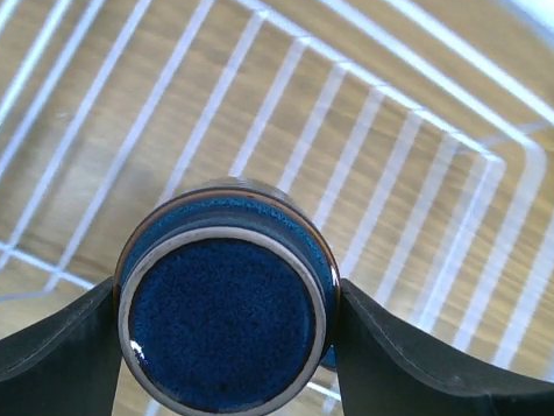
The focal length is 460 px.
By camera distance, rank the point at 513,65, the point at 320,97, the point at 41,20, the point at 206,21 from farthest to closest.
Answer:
the point at 513,65, the point at 320,97, the point at 206,21, the point at 41,20

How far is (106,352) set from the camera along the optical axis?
0.115 m

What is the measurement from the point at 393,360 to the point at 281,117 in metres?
0.237

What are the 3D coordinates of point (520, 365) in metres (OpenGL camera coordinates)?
(0.193, -0.125, -0.364)

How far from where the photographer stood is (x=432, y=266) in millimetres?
338

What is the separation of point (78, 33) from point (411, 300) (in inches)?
11.02

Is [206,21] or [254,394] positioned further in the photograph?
[206,21]

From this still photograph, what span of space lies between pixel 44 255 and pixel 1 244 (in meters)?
0.024

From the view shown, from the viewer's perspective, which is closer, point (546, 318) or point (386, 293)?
point (386, 293)

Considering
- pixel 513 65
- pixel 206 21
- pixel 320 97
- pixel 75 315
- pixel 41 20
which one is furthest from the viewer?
pixel 513 65

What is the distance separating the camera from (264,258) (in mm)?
107

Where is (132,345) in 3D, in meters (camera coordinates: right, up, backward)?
(-0.036, -0.034, -0.108)

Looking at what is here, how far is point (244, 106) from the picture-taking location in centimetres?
29.5

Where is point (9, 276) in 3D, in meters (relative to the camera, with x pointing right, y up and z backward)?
(-0.153, -0.039, -0.249)

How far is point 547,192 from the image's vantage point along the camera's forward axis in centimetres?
37.1

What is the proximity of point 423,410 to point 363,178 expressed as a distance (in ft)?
0.854

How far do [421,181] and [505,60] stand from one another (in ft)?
0.387

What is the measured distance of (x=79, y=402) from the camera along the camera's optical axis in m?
0.097

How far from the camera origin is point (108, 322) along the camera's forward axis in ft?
0.388

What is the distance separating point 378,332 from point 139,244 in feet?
0.208

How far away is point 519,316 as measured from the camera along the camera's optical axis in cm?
36.3

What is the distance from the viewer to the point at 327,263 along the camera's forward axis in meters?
0.124
